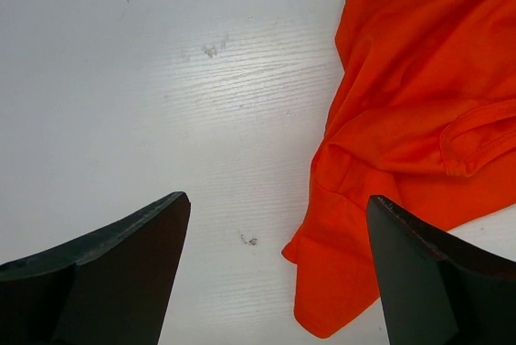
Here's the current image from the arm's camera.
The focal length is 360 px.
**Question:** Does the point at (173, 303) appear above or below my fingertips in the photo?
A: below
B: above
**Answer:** A

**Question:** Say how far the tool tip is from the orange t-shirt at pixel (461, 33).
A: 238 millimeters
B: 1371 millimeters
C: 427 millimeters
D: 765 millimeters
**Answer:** A

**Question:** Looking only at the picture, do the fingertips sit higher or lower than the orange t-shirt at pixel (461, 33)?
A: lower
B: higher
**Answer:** A

